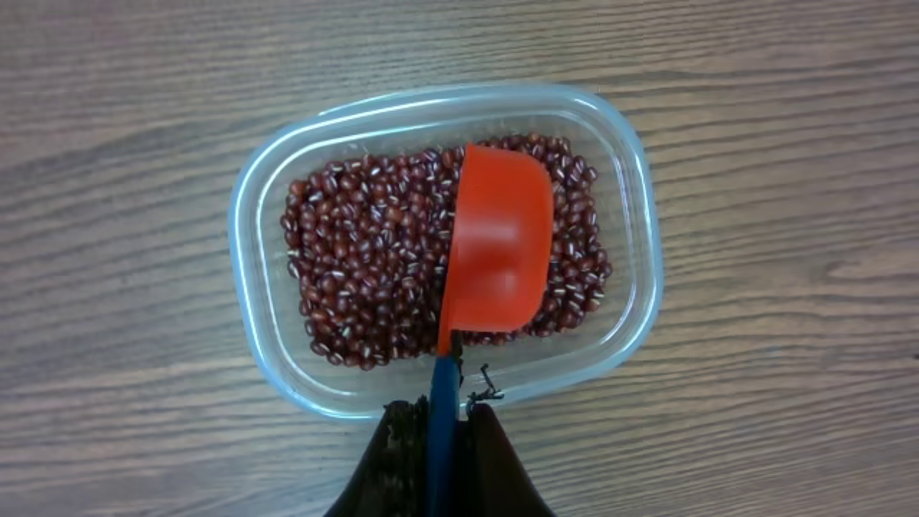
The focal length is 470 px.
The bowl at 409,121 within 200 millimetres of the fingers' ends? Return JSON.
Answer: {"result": true}
